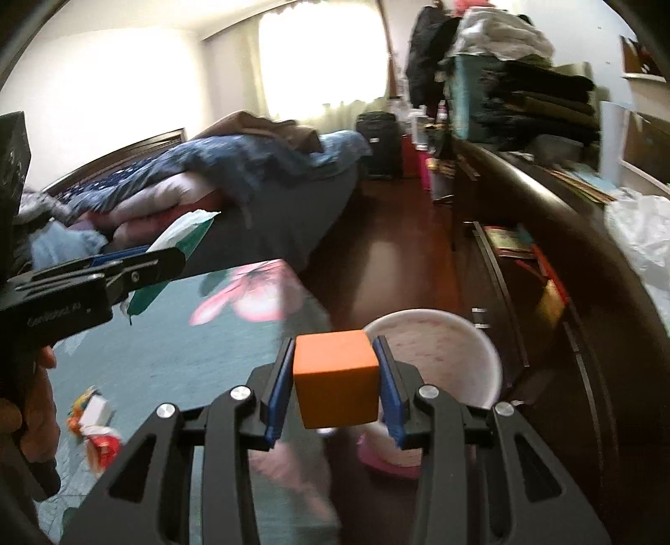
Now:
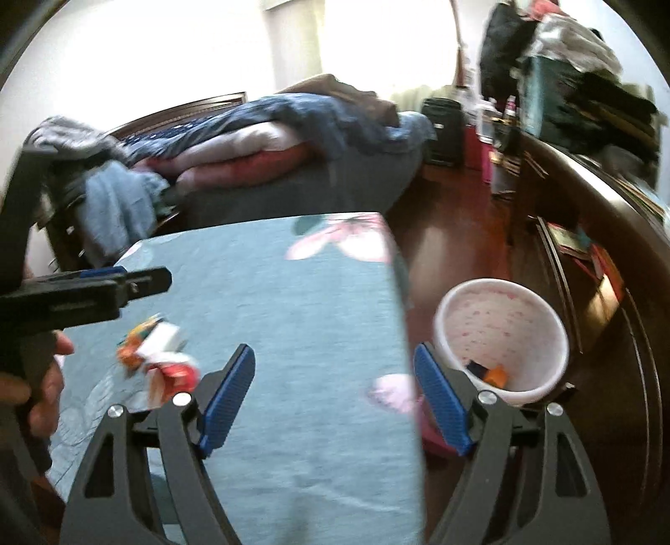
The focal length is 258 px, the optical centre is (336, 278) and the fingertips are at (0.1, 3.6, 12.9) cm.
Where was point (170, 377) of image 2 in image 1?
[98, 447]
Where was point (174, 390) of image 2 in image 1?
[102, 457]
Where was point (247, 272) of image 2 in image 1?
[159, 341]
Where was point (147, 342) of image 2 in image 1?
[85, 414]
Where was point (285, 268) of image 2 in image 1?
[189, 335]
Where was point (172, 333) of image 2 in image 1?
[102, 406]
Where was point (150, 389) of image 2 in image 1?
[89, 456]
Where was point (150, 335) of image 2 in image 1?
[87, 407]
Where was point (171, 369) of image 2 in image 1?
[98, 440]
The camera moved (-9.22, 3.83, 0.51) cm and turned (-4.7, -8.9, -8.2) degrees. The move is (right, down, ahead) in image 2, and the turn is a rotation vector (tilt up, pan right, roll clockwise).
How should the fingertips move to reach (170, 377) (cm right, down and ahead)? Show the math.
In image 1: (98, 447)
Lens distortion: too large to triangulate
Estimated depth ≈ 16.3 cm
Right of the camera ≈ -13.2 cm
Down from the camera ≈ 7.9 cm
From the fingertips = (right, down, depth) - fingertips = (-13.2, 7.9, 16.3) - (0.1, 3.6, 12.9) = (-13.3, 4.3, 3.4) cm
Between the fingers? no
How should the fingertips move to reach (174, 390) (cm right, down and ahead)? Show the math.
In image 1: (102, 457)
Lens distortion: too large to triangulate
Estimated depth ≈ 16.0 cm
Right of the camera ≈ -12.8 cm
Down from the camera ≈ 8.9 cm
From the fingertips = (right, down, depth) - fingertips = (-12.8, 8.9, 16.0) - (0.1, 3.6, 12.9) = (-12.9, 5.3, 3.1) cm
Between the fingers? no
